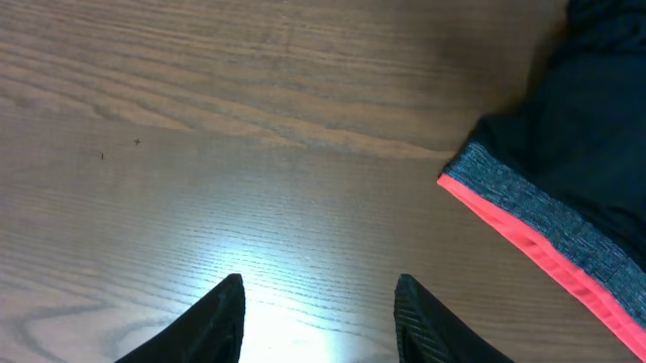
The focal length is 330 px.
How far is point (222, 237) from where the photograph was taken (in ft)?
1.018

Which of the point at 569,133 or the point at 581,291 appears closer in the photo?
the point at 569,133

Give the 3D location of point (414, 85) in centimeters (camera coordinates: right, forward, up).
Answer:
(8.5, 29.3, 8.5)

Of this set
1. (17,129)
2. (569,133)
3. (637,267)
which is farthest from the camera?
(17,129)

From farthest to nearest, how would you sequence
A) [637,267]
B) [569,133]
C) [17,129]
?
1. [17,129]
2. [637,267]
3. [569,133]

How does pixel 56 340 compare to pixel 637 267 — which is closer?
pixel 637 267

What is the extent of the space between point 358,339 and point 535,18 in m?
0.329

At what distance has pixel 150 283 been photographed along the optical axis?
0.317 meters

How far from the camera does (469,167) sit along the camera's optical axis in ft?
0.918

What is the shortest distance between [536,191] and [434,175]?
0.278 feet

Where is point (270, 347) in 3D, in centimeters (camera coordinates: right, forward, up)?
(-4.8, 31.1, -16.0)

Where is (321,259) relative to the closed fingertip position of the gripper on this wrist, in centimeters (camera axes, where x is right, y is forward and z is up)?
(0.2, 21.0, -4.0)

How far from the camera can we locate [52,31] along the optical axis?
31.3cm

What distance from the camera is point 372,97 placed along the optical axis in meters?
0.296

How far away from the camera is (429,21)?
290mm

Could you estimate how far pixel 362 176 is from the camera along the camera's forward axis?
29.9 centimetres

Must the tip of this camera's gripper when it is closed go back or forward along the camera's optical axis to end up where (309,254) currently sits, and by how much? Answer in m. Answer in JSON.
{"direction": "forward", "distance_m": 0.211}

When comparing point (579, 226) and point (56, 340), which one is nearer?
point (579, 226)

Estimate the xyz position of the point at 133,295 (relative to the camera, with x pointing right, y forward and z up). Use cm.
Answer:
(-18.2, 31.8, -11.4)

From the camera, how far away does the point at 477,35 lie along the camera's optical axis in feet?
0.946

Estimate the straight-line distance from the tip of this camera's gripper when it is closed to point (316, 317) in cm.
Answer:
23.2

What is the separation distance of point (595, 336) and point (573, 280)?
0.058 metres

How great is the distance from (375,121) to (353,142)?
0.028 metres

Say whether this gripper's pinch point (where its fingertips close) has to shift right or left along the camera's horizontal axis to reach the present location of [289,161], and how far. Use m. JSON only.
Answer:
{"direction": "left", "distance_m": 0.028}

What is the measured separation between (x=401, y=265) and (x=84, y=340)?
1.053 ft

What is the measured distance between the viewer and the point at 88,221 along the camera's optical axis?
31.8 centimetres

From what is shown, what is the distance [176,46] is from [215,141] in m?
0.097
